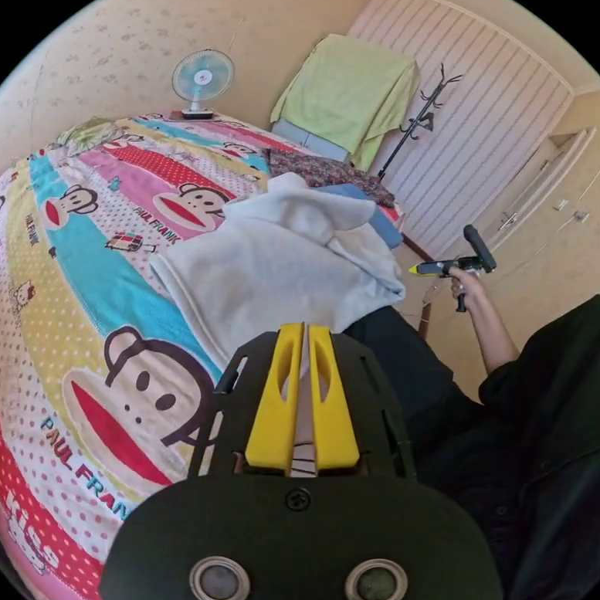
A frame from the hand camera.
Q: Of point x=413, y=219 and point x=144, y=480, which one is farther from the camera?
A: point x=413, y=219
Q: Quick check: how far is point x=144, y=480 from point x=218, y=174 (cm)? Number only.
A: 81.4
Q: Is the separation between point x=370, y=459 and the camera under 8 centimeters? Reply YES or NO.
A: YES
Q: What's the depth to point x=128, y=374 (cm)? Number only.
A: 22.6
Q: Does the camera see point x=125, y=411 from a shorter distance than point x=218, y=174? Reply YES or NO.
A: YES
